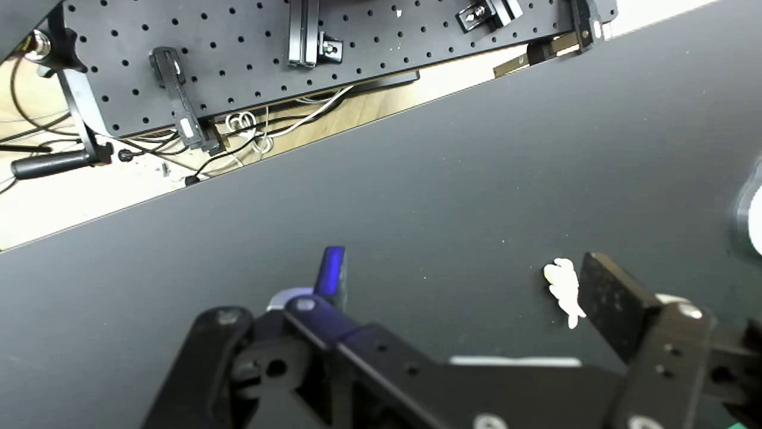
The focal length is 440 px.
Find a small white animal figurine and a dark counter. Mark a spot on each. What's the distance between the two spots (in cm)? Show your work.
Small white animal figurine: pixel (562, 287), depth ≈ 61.2 cm
Dark counter: pixel (429, 196), depth ≈ 56.4 cm
Offset in the image plane ≈ 22.9 cm
Depth offset = 61.2 − 56.4 = 4.8 cm
Total distance = √(offset in the image plane² + depth offset²) = √(22.9² + 4.8²) = 23.4 cm
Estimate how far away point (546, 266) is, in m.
0.622
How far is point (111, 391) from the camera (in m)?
0.500
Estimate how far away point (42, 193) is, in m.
1.112
